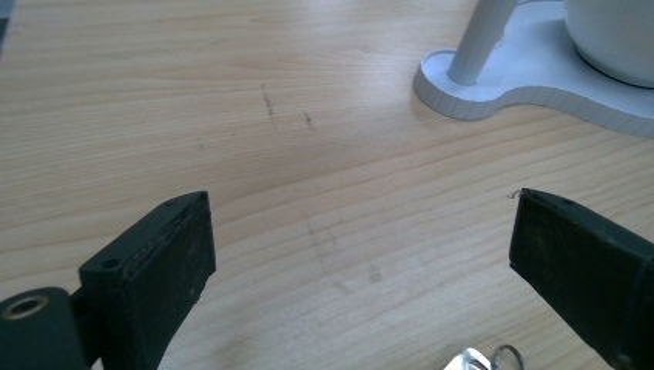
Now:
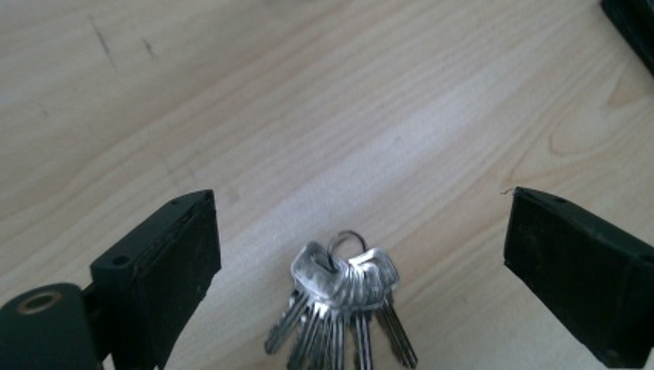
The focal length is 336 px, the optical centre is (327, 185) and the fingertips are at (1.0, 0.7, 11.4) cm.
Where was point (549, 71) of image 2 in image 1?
out of view
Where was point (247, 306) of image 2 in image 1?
out of view
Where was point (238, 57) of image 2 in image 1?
[389, 149]
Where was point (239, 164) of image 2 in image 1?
[384, 243]
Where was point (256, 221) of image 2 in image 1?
[399, 308]
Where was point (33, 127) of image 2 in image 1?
[186, 155]
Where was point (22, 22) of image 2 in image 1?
[204, 75]
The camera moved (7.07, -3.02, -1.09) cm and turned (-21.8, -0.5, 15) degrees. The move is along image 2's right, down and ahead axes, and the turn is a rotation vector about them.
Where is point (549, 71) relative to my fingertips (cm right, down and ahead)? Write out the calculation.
In image 1: out of view, so can't triangulate
Estimated depth ≈ 17.8 cm
Right of the camera ≈ 11.9 cm
Down from the camera ≈ -6.1 cm
From the fingertips = (right, down, depth) - fingertips = (11.9, -6.1, 17.8) - (1.0, 0.7, 11.4) = (10.9, -6.8, 6.4) cm
Is that point where the fingertips would close? no
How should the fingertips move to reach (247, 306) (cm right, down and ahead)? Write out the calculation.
In image 1: out of view, so can't triangulate
Estimated depth ≈ 15.1 cm
Right of the camera = (x - centre x) × depth / focal length = (247 - 327) × 15.1 / 336 = -3.6 cm
Down from the camera = (y - centre y) × depth / focal length = (306 - 185) × 15.1 / 336 = 5.4 cm
From the fingertips = (right, down, depth) - fingertips = (-3.6, 5.4, 15.1) - (1.0, 0.7, 11.4) = (-4.6, 4.7, 3.7) cm
Is that point where the fingertips would close? no
